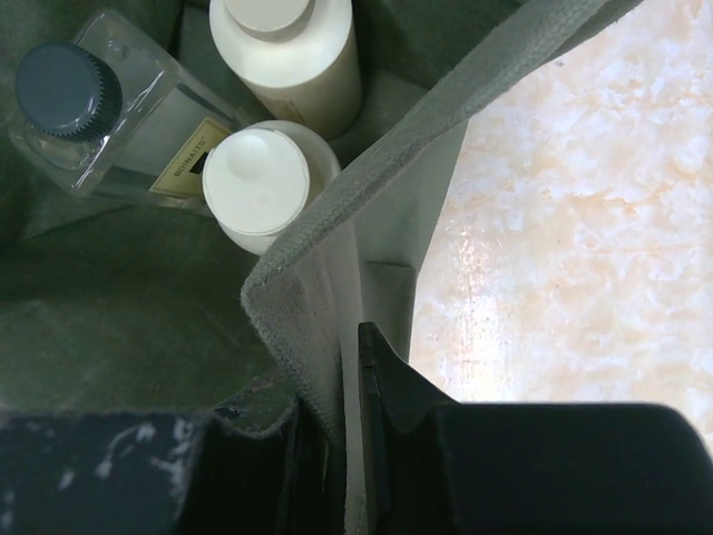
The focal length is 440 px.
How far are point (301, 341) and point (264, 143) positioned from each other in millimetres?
120

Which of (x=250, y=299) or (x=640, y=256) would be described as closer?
(x=250, y=299)

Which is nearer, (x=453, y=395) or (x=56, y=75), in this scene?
(x=56, y=75)

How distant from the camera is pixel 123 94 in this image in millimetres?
174

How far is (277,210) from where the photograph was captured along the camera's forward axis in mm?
185

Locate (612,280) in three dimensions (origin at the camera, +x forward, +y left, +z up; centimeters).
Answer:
(33.3, -19.7, -0.7)

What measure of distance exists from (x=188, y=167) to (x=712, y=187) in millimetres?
369

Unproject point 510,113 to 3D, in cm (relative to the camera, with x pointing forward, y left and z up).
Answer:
(32.7, -11.7, 11.9)

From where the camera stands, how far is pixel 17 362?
0.673ft

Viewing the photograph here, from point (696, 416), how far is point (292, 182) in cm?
36.5

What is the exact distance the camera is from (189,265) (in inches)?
11.74

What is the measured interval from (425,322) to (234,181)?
206 mm

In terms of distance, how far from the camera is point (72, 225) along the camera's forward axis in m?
0.28

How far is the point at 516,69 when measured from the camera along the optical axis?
72 mm

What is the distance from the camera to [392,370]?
9.8 centimetres

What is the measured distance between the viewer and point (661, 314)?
1.094 ft

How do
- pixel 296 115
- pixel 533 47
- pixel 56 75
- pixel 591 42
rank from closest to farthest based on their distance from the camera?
pixel 533 47
pixel 56 75
pixel 296 115
pixel 591 42
